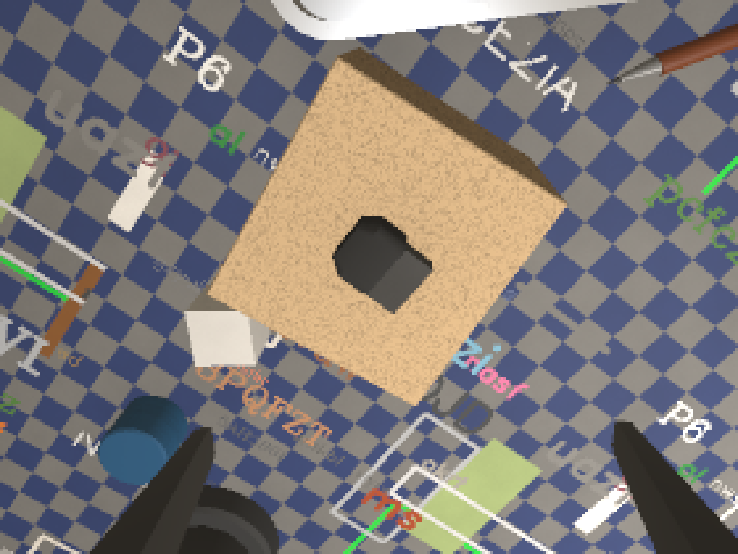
(1) How far is pixel (270, 257) to the cylinder seen at (143, 439)? Report lengths in cm. Leave out the unit.
Solution: 16.9
(2) The cube seen at (222, 333) or the box seen at (412, 191): which one is nearer the camera?
Solution: box
(3) Measure the straight-line distance from the plug seen at (380, 262) to the box seen at (412, 191). Report lengths in cm. Leave out the unit.
Solution: 3.0
